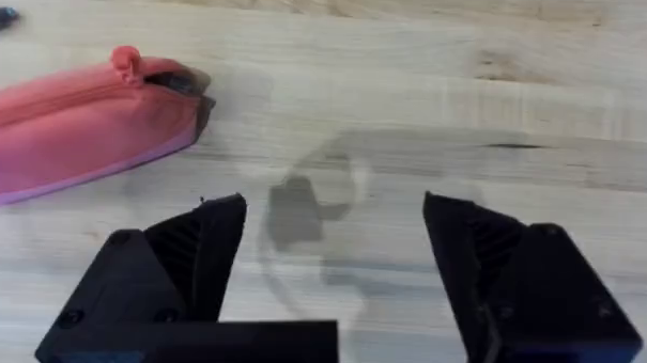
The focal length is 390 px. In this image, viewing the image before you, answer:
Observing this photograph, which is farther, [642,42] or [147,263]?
[642,42]

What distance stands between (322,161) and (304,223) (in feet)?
0.192

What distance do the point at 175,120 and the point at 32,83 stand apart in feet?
0.305

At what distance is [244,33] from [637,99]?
36.1 centimetres

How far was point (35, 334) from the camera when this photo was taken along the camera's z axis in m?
0.361

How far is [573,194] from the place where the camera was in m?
0.353

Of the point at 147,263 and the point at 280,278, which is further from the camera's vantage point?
the point at 280,278

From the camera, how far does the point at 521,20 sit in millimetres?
346

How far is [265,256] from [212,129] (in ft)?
0.408

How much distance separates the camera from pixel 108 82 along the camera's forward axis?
0.263 metres

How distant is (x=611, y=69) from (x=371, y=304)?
0.305 m

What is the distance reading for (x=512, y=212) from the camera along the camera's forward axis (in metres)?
0.354

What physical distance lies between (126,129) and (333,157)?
0.166m

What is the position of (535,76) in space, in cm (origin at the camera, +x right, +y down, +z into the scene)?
(19.1, -9.5, 34.8)

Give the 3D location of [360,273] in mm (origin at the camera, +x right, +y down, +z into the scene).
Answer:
(34, 84, 357)

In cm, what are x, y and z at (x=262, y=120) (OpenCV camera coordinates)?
(-5.5, -5.5, 35.2)

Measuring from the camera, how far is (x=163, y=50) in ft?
1.146

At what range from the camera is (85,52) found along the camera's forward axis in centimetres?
35.0

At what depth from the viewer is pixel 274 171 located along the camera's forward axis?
13.92 inches

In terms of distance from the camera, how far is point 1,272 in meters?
0.359
